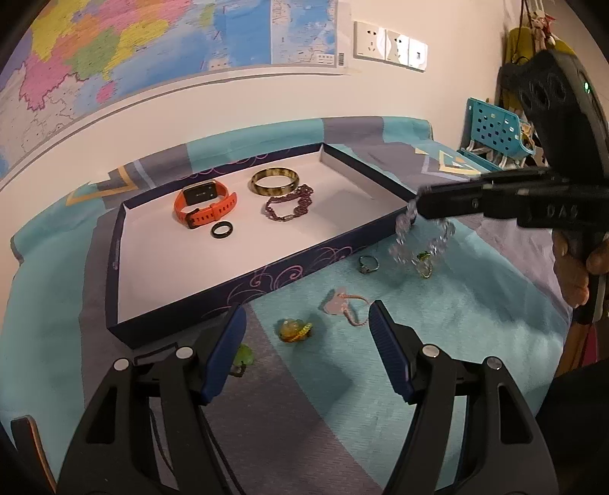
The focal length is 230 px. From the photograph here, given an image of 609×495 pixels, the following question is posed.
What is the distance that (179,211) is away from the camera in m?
0.222

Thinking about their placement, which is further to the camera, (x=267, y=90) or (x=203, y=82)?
(x=267, y=90)

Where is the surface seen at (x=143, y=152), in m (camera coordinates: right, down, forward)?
(-0.263, -0.151, 0.288)

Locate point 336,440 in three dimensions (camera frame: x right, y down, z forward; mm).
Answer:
(17, 109, 97)

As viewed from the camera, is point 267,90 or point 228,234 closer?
point 228,234

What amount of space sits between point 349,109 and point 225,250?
1.346 feet

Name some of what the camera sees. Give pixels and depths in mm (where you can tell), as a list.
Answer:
- map [114, 50]
- silver ring [368, 264]
- green charm [242, 358]: 128 mm
- clear bead bracelet [417, 244]
- orange watch [204, 204]
- pink charm [341, 303]: 167 mm

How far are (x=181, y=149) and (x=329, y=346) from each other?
0.349 metres

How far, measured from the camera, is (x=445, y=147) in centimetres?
46.9

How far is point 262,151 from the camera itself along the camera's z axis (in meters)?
0.378

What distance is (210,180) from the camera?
0.259 m

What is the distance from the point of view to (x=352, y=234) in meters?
0.183

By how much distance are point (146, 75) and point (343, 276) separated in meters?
0.387

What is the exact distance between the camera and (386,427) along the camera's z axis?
101 millimetres

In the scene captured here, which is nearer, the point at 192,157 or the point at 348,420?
the point at 348,420

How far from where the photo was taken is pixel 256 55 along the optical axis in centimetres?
28.4

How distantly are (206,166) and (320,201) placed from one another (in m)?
0.211

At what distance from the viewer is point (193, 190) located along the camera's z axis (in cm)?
24.7
